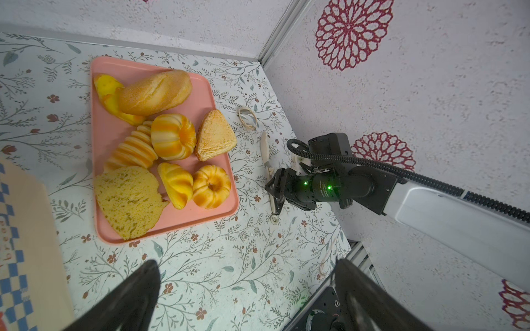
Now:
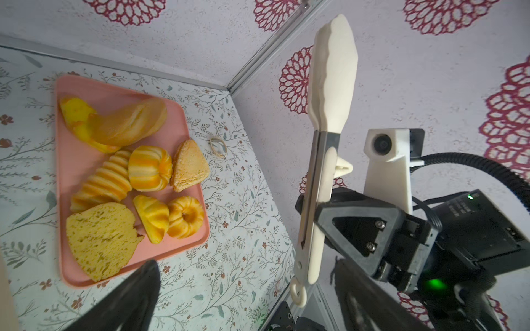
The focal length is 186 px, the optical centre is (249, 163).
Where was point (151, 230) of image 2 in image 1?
[173, 194]
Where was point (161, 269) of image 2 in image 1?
[189, 238]
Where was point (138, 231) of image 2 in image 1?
[164, 197]
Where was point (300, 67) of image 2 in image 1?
[340, 11]
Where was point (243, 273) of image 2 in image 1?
[278, 250]
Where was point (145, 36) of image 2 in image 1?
[167, 10]
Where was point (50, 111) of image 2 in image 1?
[87, 90]
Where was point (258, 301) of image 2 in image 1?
[297, 281]
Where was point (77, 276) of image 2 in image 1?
[111, 234]
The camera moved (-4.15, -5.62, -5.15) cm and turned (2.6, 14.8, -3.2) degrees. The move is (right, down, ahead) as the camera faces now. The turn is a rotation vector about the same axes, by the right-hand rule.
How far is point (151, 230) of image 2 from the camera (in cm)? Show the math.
In image 1: (173, 194)
Lens distortion: small
With the camera's turn undone = (173, 194) rotated by (-2.6, -14.8, 3.2) degrees = (105, 202)
Disparity in x = 105 - 151 = -46 px
Pixels from centre = 105 - 249 = -144 px
Depth = (focal length * move right - pixels from centre * move ahead) / disparity = (186 * (-4.15) - (-144) * (-5.15)) / (-46) = (-771.9 - 741.6) / (-46) = -1513.5 / (-46) = 32.9 cm
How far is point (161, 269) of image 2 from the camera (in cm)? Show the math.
In image 1: (189, 238)
Lens distortion: small, but non-square pixels can throw off triangulation
Estimated depth ~ 37.4 cm
